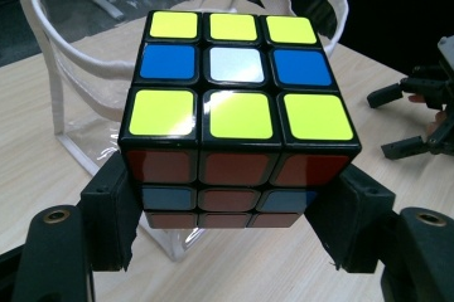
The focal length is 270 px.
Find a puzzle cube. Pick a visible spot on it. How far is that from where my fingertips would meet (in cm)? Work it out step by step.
Where the fingertips would meet: pixel (222, 169), depth ≈ 11.4 cm
Puzzle cube: pixel (238, 140), depth ≈ 6.4 cm
Forward = object depth − fingertip depth = 6.4 − 11.4 = -5.0 cm
Right of the fingertips ≈ 0.0 cm
Down from the fingertips ≈ -1.0 cm
Straight-line distance = √(forward² + right² + down²) = √((-5.0)² + 0.0² + (-1.0)²) = 5.1 cm
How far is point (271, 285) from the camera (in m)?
0.24
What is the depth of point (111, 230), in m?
0.07
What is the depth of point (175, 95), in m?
0.07
